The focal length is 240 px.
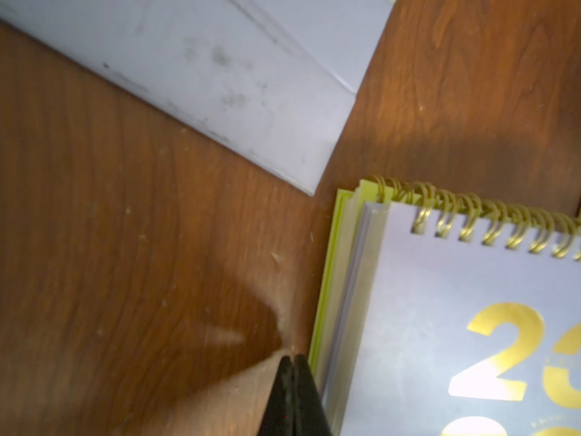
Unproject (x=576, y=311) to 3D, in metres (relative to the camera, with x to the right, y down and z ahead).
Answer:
(0.114, 0.035, 0.093)

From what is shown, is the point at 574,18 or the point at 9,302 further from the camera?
the point at 574,18

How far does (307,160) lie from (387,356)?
0.252 ft

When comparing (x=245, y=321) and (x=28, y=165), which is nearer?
(x=28, y=165)

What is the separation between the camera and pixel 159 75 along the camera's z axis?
0.228 feet

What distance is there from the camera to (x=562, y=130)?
6.84 inches

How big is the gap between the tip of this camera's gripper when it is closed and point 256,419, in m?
0.04

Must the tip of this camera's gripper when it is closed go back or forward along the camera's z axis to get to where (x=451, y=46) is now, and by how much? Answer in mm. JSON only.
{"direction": "forward", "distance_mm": 21}

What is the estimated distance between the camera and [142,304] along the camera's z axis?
0.259ft

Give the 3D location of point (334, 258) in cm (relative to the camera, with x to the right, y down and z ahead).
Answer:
(1.9, 1.6, 10.0)

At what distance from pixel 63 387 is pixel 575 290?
0.18 m

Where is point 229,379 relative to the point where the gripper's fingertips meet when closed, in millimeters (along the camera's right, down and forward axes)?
(-26, 8, 1)

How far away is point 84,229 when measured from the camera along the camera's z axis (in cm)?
7.0

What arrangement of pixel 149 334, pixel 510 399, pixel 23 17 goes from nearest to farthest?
pixel 23 17, pixel 149 334, pixel 510 399

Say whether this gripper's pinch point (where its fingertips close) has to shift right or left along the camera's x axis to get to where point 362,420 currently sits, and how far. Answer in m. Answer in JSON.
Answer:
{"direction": "right", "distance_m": 0.027}

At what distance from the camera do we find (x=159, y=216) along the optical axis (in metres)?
0.08

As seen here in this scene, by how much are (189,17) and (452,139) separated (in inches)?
5.03

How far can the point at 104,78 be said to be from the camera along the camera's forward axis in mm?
67

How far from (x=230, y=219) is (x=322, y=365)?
6.7 centimetres

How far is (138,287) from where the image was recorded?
0.08m

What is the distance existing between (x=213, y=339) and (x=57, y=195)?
0.06m

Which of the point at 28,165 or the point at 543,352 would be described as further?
the point at 543,352

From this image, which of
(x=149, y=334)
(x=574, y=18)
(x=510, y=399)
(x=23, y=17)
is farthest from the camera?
(x=574, y=18)

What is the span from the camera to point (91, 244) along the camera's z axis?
71mm

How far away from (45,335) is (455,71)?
0.19 metres

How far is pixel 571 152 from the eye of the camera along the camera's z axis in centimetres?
18.5

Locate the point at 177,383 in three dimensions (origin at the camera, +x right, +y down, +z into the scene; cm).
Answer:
(-4.0, 5.5, 8.7)
